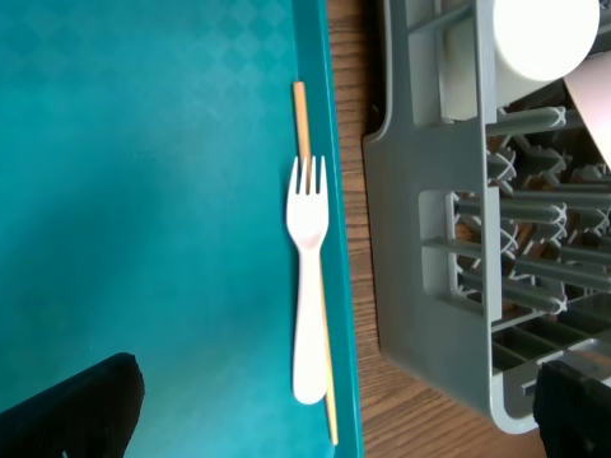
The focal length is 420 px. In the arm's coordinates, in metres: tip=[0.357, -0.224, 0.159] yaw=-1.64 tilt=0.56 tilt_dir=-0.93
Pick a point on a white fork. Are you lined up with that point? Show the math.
White fork: pixel (308, 211)
Going straight down, the gripper lands at: (219, 262)
Error right in the picture ~ 0.051 m
Error up in the picture ~ 0.029 m
Picture right, in the arm's axes = (cos(yaw), sin(yaw)) = (cos(-1.64), sin(-1.64)) = (-0.069, -0.998)
Picture up, in the arm's axes = (-sin(yaw), cos(yaw)) = (0.998, -0.069)
Move = error right * picture right + error up * picture up = 0.051 * (-0.069, -0.998) + 0.029 * (0.998, -0.069) = (0.025, -0.053) m
Target = tip + move = (0.357, -0.224) + (0.025, -0.053) = (0.382, -0.277) m
Length of the move = sqrt(0.025**2 + (-0.053)**2) = 0.059 m
Lined up (within 0.02 m)? 0.059 >= 0.02, so no
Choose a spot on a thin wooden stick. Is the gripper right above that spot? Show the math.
Thin wooden stick: pixel (301, 99)
Going straight down, the gripper lands at: (219, 262)
Error right in the picture ~ 0.049 m
Error up in the picture ~ 0.096 m
Picture right, in the arm's axes = (cos(yaw), sin(yaw)) = (cos(-1.64), sin(-1.64)) = (-0.069, -0.998)
Picture up, in the arm's axes = (-sin(yaw), cos(yaw)) = (0.998, -0.069)
Move = error right * picture right + error up * picture up = 0.049 * (-0.069, -0.998) + 0.096 * (0.998, -0.069) = (0.092, -0.056) m
Target = tip + move = (0.357, -0.224) + (0.092, -0.056) = (0.449, -0.280) m
Length of the move = sqrt(0.092**2 + (-0.056)**2) = 0.108 m
Lined up (within 0.02 m)? 0.108 >= 0.02, so no
